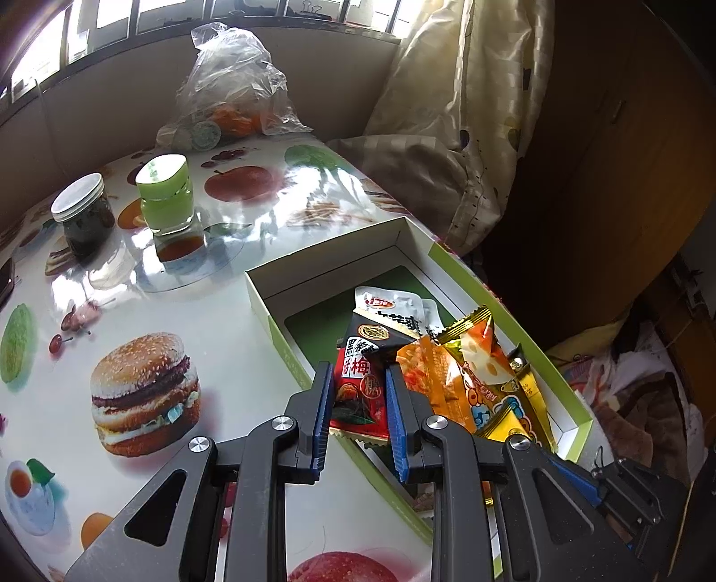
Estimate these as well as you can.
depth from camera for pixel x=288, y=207 about 0.266 metres
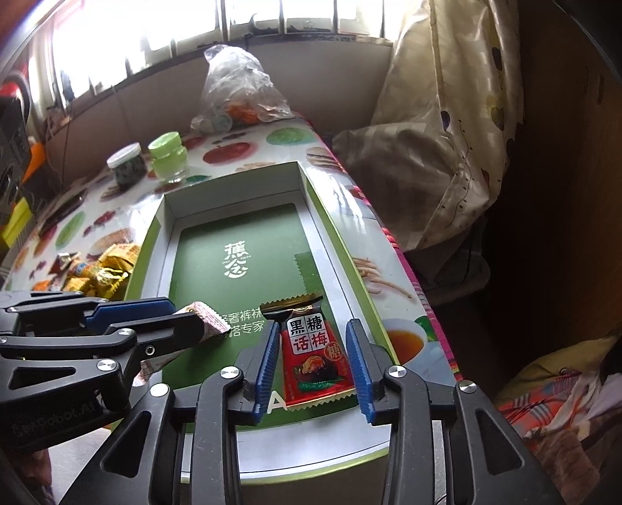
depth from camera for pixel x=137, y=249 about 0.186 metres
